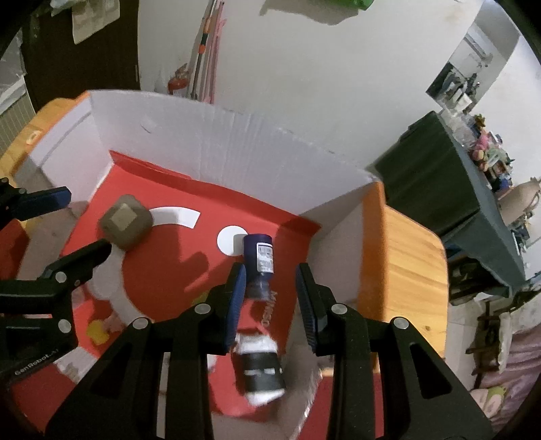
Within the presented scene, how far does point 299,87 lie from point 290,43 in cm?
26.2

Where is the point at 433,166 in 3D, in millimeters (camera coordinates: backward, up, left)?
(-681, 217, -717)

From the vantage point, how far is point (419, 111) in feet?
2.616

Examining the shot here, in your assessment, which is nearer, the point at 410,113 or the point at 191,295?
the point at 191,295

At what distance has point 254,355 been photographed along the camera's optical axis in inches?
5.34

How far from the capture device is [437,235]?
0.570 metres

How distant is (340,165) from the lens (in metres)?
0.142

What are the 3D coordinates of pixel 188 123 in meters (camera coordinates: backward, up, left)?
(-0.147, 0.074, 0.064)

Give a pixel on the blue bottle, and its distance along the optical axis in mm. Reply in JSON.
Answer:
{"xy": [258, 257], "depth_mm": 174}

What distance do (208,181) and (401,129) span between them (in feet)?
3.899

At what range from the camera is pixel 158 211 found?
7.77 inches

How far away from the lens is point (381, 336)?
0.063 m

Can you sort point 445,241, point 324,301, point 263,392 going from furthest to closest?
point 445,241, point 263,392, point 324,301

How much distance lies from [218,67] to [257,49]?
27.0cm

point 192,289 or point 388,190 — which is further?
point 388,190

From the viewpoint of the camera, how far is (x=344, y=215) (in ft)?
0.589

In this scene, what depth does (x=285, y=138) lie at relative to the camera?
0.139 meters

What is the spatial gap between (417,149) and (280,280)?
105.8 centimetres
